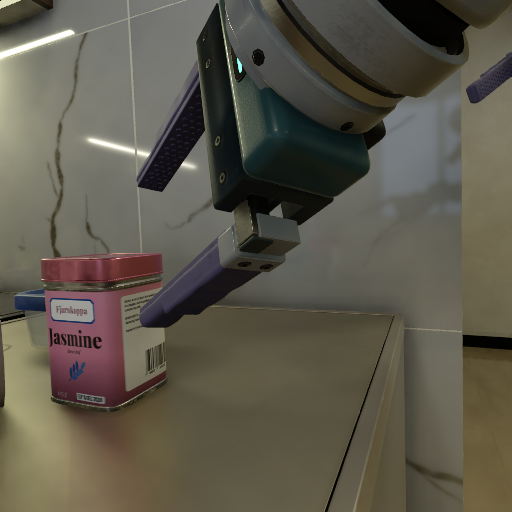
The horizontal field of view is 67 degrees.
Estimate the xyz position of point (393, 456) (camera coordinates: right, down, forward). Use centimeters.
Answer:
(13.7, 19.9, 38.7)

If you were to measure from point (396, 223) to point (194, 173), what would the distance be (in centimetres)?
38.1

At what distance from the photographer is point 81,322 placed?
29.6 centimetres

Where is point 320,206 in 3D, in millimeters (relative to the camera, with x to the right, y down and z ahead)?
(23, -18, 139)

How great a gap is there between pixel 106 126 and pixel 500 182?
10.152 feet

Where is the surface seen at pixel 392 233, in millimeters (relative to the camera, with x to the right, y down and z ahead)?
(215, -35, 612)

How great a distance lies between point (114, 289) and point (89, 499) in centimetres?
13.8

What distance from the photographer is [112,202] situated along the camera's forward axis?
0.83 m

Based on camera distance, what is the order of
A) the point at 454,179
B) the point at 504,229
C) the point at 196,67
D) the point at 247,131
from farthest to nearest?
the point at 504,229 > the point at 454,179 > the point at 196,67 > the point at 247,131

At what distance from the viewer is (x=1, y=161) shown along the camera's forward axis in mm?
965

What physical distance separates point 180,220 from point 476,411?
203.4cm

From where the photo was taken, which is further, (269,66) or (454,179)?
(454,179)

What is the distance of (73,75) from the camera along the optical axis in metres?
0.85

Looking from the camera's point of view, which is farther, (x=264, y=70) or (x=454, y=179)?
(x=454, y=179)

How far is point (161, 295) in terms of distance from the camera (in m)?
0.19

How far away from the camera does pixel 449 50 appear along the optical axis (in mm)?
116

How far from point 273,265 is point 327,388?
0.21 m

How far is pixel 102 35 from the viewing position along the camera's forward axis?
2.669ft

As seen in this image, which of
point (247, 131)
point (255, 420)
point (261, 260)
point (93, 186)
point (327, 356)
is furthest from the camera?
point (93, 186)

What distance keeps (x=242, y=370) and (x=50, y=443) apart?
0.17 meters

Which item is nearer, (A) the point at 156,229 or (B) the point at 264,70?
(B) the point at 264,70

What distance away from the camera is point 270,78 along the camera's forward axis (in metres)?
0.10

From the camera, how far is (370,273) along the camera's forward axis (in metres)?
0.63
